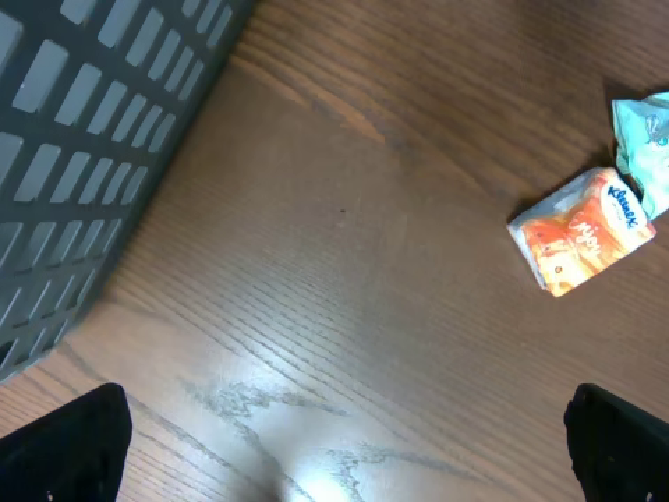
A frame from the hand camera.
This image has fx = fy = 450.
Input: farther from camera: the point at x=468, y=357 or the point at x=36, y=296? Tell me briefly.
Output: That would be the point at x=468, y=357.
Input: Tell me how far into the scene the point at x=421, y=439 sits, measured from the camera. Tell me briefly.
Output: I'd say 31.9 centimetres.
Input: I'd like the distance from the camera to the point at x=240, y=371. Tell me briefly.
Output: 32.9 centimetres from the camera.
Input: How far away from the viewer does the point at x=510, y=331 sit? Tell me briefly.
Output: Depth: 31.1 centimetres.
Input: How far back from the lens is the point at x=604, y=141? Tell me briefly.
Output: The point at x=604, y=141 sits about 30.2 centimetres away.
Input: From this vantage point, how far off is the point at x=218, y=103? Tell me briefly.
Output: Depth: 32.5 centimetres.
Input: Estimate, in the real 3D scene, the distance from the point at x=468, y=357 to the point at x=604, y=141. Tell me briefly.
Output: Straight line: 17.4 centimetres.
